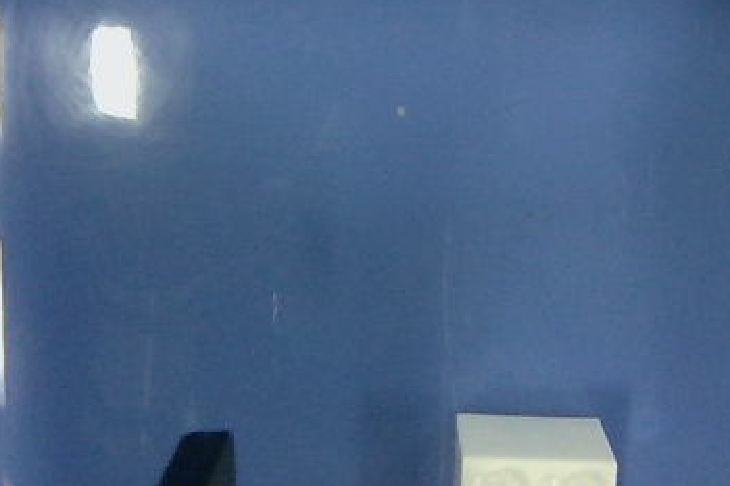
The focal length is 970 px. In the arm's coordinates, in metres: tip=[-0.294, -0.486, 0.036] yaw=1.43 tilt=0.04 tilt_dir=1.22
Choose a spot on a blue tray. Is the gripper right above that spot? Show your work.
Blue tray: pixel (318, 99)
Where the gripper would land: (475, 343)
Error right in the image ≈ -0.031 m
Error up in the image ≈ 0.055 m
Image right, in the arm's axes = (cos(yaw), sin(yaw)) = (cos(1.43), sin(1.43)) = (0.140, 0.990)
Image up, in the arm's axes = (-sin(yaw), cos(yaw)) = (-0.990, 0.140)
Move = error right × image right + error up × image up = -0.031 × (0.140, 0.990) + 0.055 × (-0.990, 0.140) = (-0.059, -0.023) m
Target = tip + move = (-0.294, -0.486) + (-0.059, -0.023) = (-0.353, -0.509) m
Length of the move = √((-0.059)² + (-0.023)²) = 0.063 m
Lined up (within 0.02 m)? 0.063 ≥ 0.02, so no
